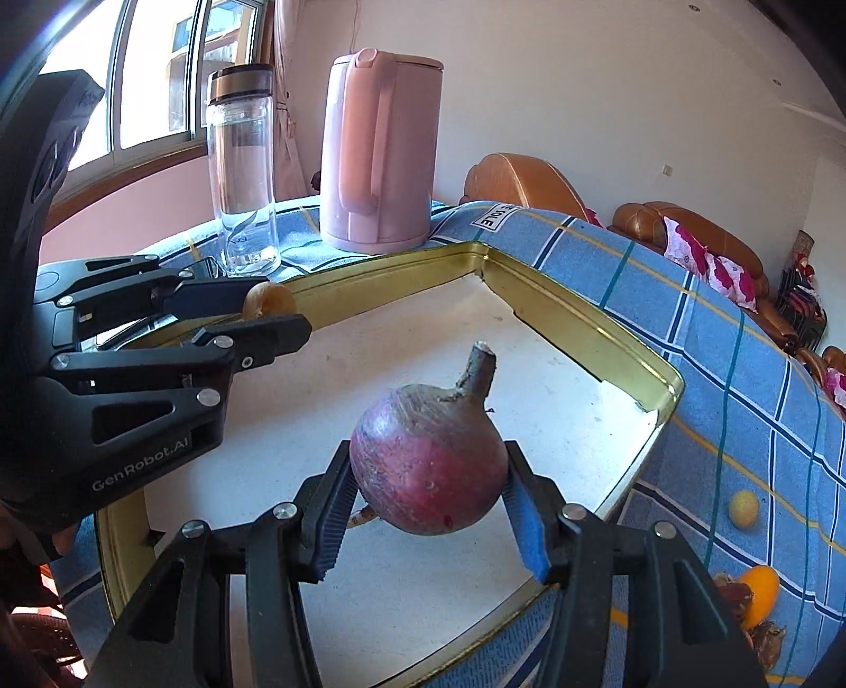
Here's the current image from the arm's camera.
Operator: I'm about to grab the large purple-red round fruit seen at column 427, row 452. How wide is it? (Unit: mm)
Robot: 44
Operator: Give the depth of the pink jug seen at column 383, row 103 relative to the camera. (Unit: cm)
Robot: 20.4
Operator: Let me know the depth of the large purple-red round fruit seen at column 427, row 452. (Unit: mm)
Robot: 85
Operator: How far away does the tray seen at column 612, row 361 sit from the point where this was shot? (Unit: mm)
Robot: 194
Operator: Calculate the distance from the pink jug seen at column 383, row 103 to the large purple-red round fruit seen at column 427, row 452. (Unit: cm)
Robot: 27.1
